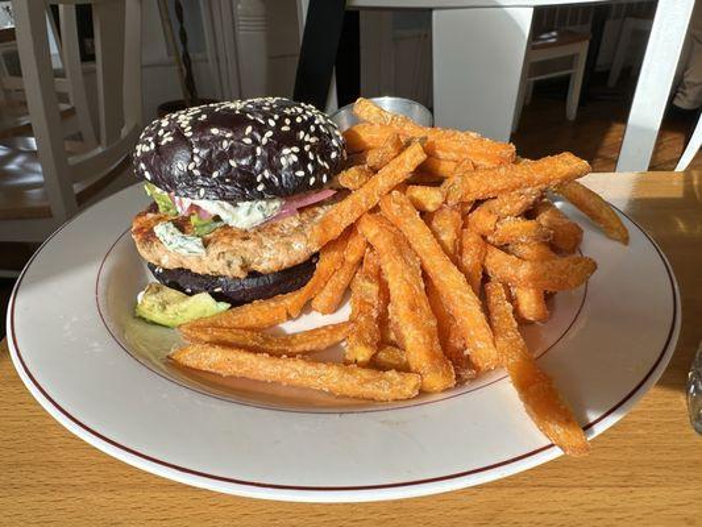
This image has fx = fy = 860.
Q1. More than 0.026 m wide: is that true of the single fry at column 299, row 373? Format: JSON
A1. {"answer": false}

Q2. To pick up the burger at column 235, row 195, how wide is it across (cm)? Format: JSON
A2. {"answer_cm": 10.6}

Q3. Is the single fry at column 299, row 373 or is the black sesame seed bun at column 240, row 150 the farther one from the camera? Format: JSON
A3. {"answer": "black sesame seed bun"}

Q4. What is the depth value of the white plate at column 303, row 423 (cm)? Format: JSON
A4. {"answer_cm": 32.8}

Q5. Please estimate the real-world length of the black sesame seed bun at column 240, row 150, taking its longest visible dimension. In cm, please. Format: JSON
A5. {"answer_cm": 10.2}

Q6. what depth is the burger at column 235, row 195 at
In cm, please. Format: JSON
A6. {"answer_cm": 41.8}

